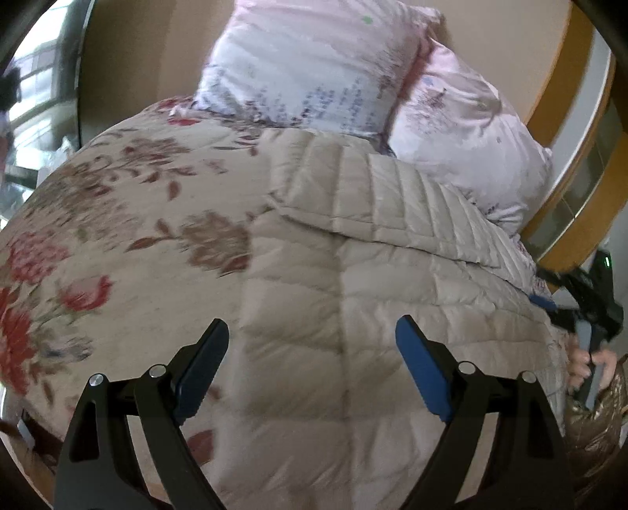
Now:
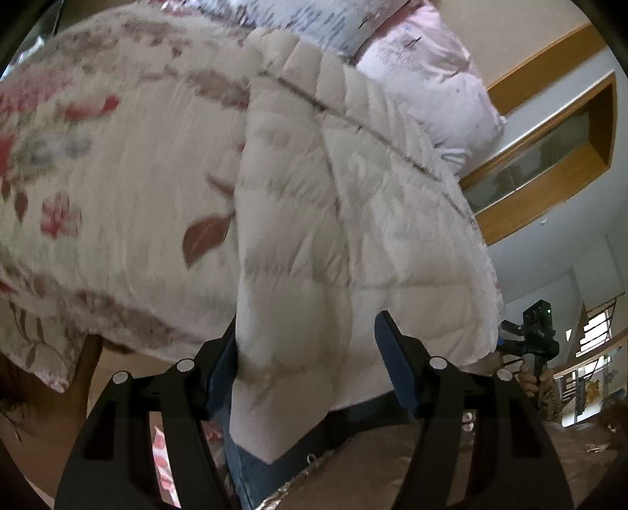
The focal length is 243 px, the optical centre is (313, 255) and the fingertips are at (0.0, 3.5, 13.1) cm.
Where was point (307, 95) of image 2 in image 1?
[320, 229]
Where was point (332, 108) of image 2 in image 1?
[355, 236]
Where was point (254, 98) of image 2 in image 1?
[253, 258]
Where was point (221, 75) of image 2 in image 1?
[222, 215]
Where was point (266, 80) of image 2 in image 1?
[270, 219]
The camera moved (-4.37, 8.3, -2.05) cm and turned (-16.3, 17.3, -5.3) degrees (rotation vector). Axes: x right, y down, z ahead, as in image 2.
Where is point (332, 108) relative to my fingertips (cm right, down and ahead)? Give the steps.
Match in image 1: (355, 236)
Lens distortion: too large to triangulate
Depth by eye ≈ 23.9 cm
Right of the camera ≈ 2.1 cm
Down from the camera ≈ -16.7 cm
From the fingertips = (right, down, depth) - fingertips = (2.1, -16.7, 23.9) - (0.0, 3.5, 13.1) = (2.1, -20.2, 10.8) cm
If I closed now, would that point be between the fingertips? no
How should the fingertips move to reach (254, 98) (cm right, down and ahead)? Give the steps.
Match in image 1: (253, 258)
Lens distortion: too large to triangulate
Depth by eye ≈ 17.2 cm
Right of the camera ≈ -5.1 cm
Down from the camera ≈ -13.5 cm
From the fingertips = (right, down, depth) - fingertips = (-5.1, -13.5, 17.2) - (0.0, 3.5, 13.1) = (-5.1, -17.0, 4.1) cm
If I closed now, would that point be between the fingertips? no
